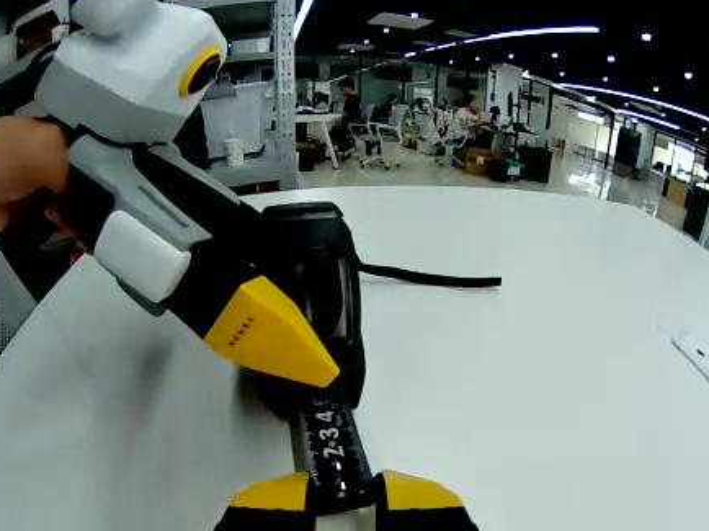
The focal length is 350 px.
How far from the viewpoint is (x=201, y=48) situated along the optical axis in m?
0.114

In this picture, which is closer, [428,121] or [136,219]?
[136,219]

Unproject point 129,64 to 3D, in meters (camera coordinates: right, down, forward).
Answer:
(-0.080, -0.077, 0.091)

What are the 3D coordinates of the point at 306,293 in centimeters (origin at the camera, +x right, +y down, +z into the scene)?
(-1.9, 1.1, 13.4)

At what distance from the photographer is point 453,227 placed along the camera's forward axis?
390mm

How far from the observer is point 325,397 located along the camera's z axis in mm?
143

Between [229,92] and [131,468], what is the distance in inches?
44.48

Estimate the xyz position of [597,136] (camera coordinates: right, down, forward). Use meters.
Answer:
(4.270, -2.468, 4.755)

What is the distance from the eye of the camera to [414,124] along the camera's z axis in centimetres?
518.2

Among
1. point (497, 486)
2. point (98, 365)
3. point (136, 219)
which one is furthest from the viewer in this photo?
point (98, 365)

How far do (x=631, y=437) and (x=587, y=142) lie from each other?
6639mm

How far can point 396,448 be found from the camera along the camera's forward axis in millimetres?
138

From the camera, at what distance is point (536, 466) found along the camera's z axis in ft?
0.406

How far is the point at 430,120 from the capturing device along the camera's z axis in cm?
502.1

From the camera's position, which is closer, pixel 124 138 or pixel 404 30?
pixel 124 138

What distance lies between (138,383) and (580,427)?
0.251 m

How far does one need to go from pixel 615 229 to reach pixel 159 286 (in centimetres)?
62.9

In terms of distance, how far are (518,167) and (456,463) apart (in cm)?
471.9

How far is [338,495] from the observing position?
103 mm

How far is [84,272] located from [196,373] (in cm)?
24.6

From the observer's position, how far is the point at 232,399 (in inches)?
6.35

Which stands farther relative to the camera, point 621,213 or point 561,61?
point 561,61

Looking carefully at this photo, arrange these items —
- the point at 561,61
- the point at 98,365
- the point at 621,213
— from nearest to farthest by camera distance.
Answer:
the point at 98,365, the point at 621,213, the point at 561,61
